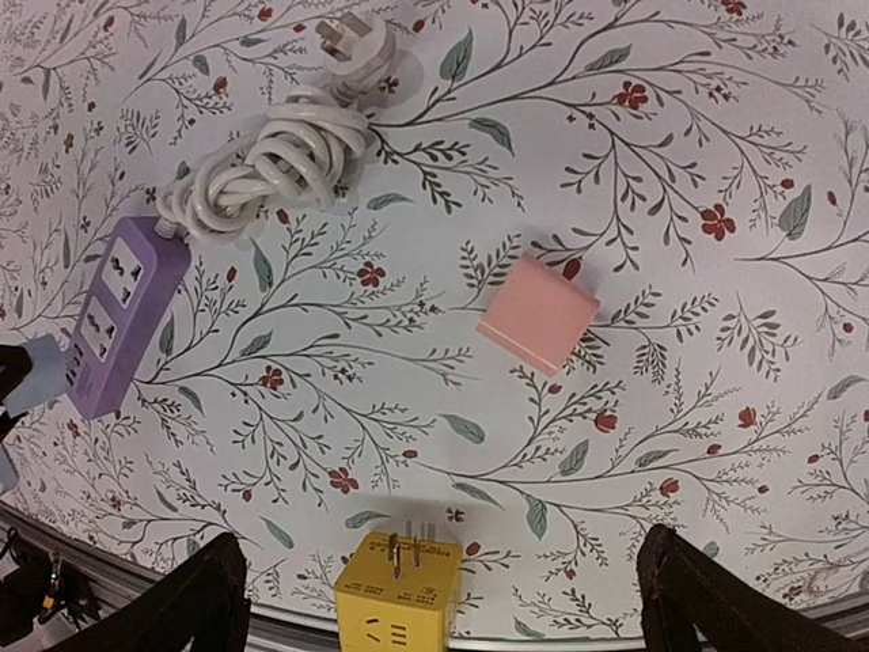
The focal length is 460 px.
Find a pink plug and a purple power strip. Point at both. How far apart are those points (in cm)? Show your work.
Pink plug: at (538, 318), depth: about 19.8 cm
Purple power strip: at (143, 265), depth: about 23.8 cm
Difference in the image plane: about 22.2 cm
Depth difference = 23.8 - 19.8 = 4.0 cm
Total distance = sqrt(difference in the image plane^2 + depth difference^2) = sqrt(22.2^2 + 4.0^2) = 22.6 cm
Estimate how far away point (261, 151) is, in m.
0.20
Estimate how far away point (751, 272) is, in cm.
19.7
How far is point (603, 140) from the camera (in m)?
0.20
